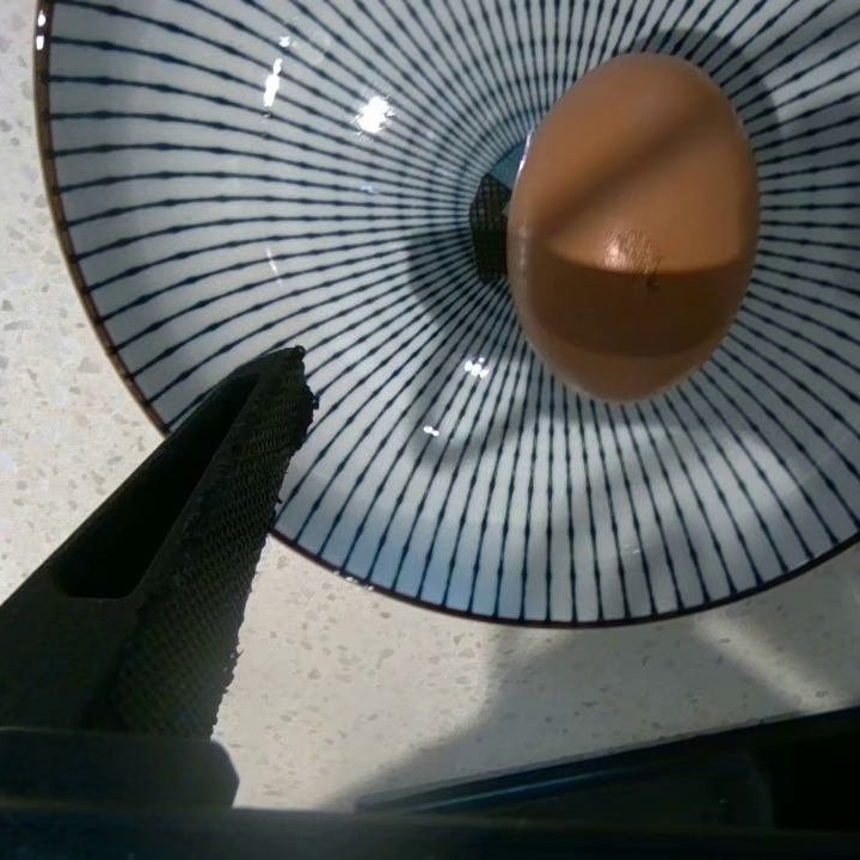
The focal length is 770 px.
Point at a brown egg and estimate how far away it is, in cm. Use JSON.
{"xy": [636, 198], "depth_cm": 11.3}
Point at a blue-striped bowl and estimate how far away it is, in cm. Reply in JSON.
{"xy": [280, 133], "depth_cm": 14.5}
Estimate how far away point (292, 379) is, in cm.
11.8
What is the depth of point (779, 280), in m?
0.158
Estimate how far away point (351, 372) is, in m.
0.169
